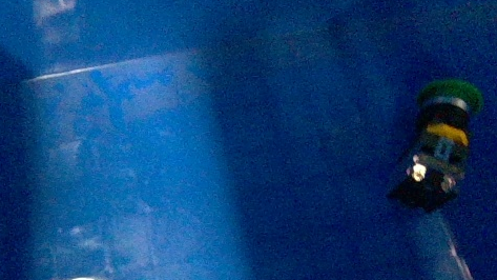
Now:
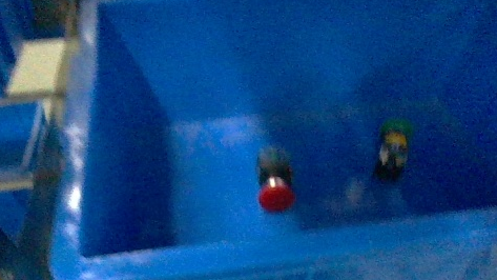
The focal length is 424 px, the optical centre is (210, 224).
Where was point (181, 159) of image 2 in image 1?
[49, 159]
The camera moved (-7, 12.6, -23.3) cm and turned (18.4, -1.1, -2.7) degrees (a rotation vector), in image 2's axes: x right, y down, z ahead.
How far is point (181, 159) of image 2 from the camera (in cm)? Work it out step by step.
In image 1: (49, 159)
Lens distortion: small
With the camera's turn undone = (49, 159) rotated by (-18.4, 1.1, 2.7) degrees = (58, 289)
Parallax in y = 289 − 159 = 130 px
Pixels from centre = 289 − 224 = 65 px
Depth = (focal length × move down − pixels from centre × move ahead) / parallax = (424 × 12.6 − 65 × (-23.3)) / 130 = (5342.4 − (-1514.5)) / 130 = 6856.9 / 130 = 52.7 cm
